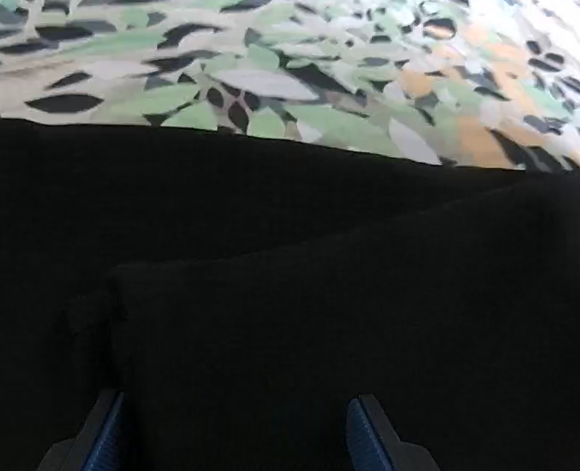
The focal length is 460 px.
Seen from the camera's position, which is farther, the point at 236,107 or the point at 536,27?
the point at 536,27

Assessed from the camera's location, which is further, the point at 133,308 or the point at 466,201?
the point at 466,201

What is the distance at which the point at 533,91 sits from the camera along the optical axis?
0.302 meters

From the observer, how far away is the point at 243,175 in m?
0.153

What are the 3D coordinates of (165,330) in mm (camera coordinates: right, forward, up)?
(-32, 113, -24)

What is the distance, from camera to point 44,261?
0.125 meters

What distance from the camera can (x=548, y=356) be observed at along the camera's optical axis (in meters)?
0.138

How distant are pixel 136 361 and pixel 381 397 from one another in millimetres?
67

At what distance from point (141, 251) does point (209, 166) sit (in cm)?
3.8

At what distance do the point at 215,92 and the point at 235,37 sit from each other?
67 millimetres

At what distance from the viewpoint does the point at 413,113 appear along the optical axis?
24.1 centimetres

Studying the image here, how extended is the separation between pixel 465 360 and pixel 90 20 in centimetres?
28.7

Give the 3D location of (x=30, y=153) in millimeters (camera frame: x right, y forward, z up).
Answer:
(-89, 139, 31)

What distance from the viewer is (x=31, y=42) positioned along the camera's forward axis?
0.237 metres

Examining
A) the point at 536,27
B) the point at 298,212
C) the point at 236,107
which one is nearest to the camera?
the point at 298,212

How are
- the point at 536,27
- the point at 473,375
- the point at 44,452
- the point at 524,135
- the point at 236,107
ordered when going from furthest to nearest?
1. the point at 536,27
2. the point at 524,135
3. the point at 236,107
4. the point at 473,375
5. the point at 44,452

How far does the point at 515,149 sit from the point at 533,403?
0.530 feet

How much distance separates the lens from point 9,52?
0.747ft

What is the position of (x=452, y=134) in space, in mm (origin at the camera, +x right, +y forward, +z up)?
(90, 237, 56)

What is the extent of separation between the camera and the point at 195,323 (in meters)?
0.115

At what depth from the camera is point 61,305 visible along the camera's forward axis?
0.119m

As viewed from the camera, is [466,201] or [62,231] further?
[466,201]
